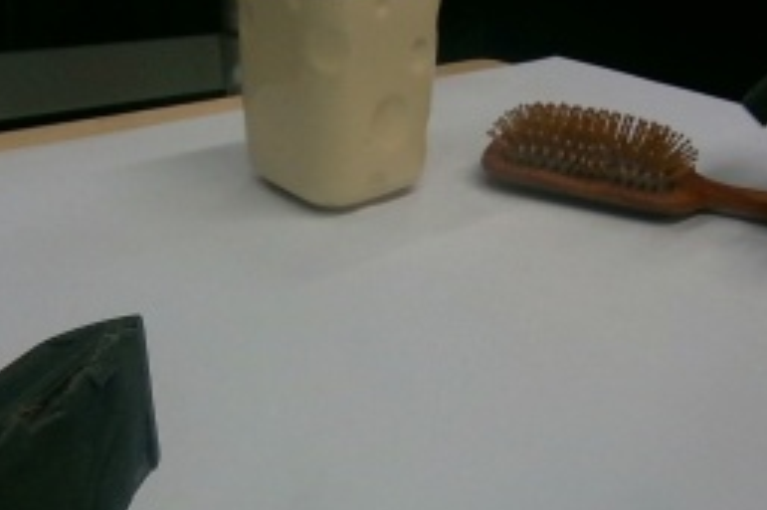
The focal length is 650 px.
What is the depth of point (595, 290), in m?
0.30
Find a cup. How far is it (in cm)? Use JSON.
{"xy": [338, 19], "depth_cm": 29.3}
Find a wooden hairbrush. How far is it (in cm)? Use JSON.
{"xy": [589, 153], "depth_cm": 36.2}
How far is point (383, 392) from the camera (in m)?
0.23
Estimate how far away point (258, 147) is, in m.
0.36
